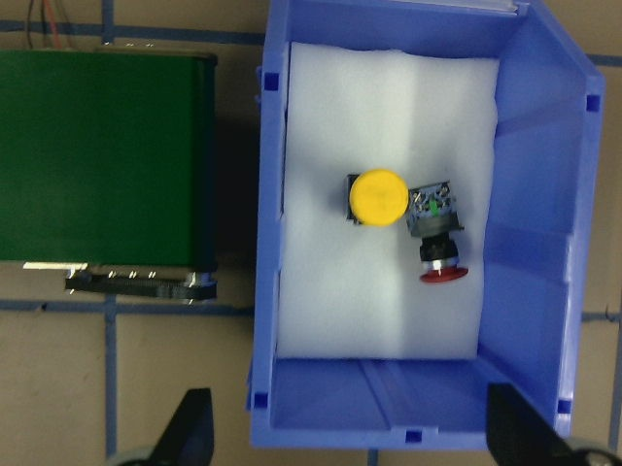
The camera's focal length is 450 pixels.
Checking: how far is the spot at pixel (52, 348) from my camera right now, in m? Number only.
0.399
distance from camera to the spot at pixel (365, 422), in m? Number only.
0.287
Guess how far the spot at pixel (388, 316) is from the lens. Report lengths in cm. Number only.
38.1
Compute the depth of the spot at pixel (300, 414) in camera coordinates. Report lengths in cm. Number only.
29.4
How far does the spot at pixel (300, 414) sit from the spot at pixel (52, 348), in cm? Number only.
24.7
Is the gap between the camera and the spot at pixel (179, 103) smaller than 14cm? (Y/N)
N
